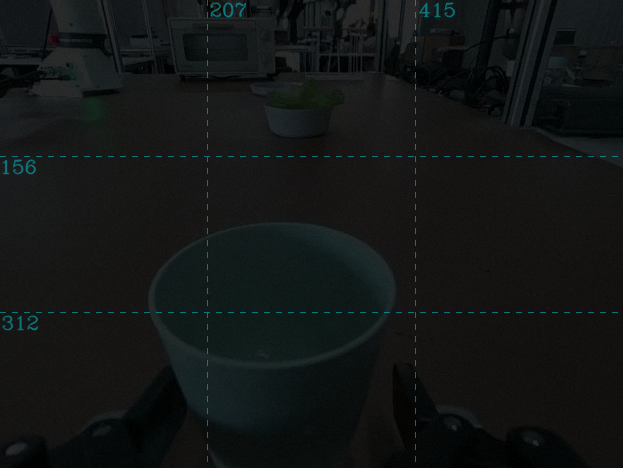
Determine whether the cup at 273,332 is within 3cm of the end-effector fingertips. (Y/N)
Y
